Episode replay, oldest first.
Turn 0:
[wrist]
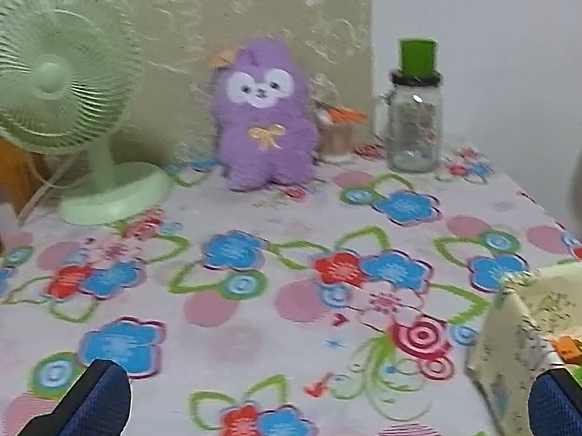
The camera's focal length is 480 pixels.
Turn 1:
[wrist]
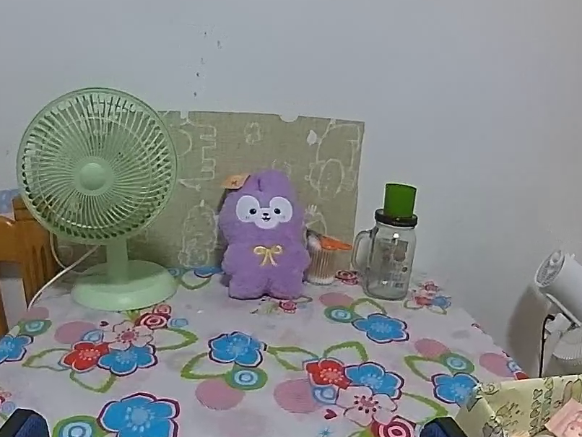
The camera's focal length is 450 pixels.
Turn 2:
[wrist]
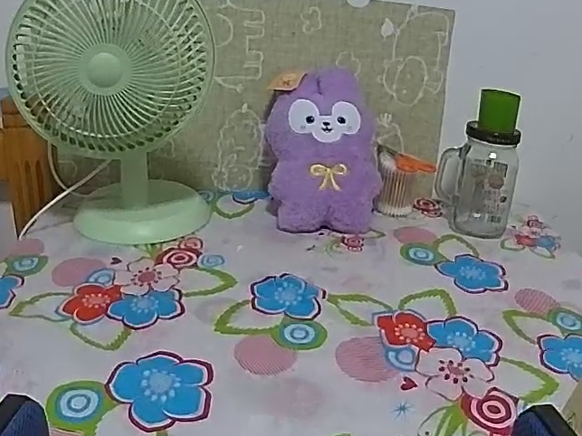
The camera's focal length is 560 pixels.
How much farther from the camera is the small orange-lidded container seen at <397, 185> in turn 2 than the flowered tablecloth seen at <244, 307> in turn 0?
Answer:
28.5 cm
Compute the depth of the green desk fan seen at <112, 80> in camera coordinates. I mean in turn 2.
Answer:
roughly 50.2 cm
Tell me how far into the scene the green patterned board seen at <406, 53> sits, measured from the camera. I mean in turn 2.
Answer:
roughly 72.4 cm
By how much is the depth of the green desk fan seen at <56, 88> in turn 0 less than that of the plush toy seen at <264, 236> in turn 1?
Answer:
23.4 cm
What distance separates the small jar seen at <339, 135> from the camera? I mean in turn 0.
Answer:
roughly 69.1 cm
